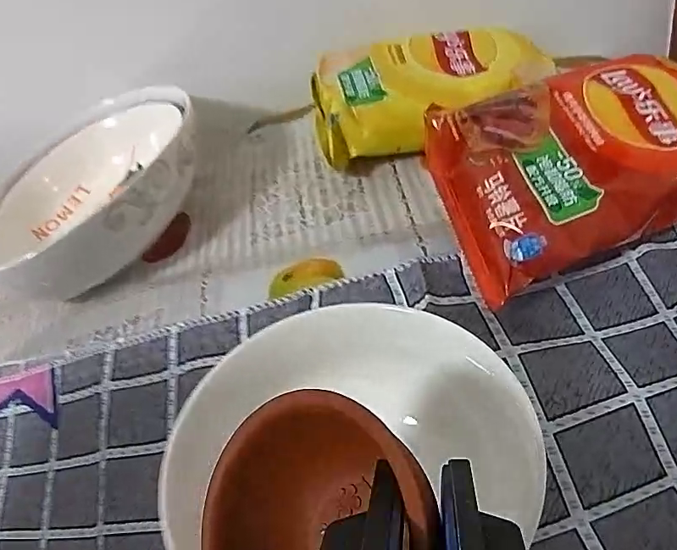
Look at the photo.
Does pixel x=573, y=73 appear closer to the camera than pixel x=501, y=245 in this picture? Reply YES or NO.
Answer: NO
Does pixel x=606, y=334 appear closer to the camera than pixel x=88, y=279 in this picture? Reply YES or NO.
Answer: YES
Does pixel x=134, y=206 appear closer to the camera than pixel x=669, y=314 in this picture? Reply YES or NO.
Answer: NO
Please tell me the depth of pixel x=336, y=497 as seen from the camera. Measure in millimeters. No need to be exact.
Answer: 117 millimeters
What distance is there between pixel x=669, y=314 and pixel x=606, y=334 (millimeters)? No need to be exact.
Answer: 37 millimeters
